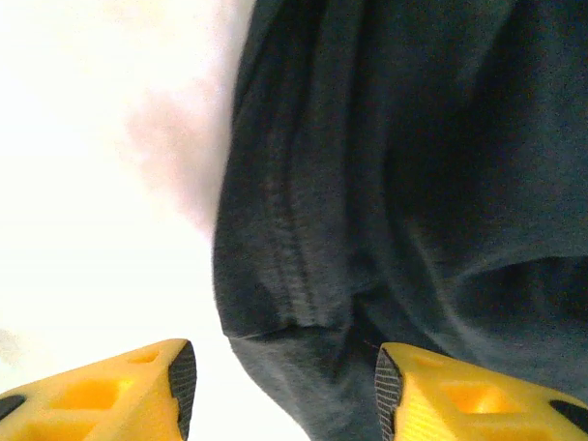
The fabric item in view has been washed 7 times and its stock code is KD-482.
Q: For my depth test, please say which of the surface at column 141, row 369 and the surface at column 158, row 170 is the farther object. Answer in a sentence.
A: Between the surface at column 141, row 369 and the surface at column 158, row 170, the object deeper in the scene is the surface at column 158, row 170.
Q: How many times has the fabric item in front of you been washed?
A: It has been washed 7 times.
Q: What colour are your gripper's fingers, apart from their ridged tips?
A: They are yellow-orange.
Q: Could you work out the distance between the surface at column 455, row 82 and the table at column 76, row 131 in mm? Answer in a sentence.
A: The Euclidean distance from the surface at column 455, row 82 to the table at column 76, row 131 measures 113mm.
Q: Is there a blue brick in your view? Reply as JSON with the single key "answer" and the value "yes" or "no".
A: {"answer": "no"}
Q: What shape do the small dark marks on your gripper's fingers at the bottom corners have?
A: They look rounded.
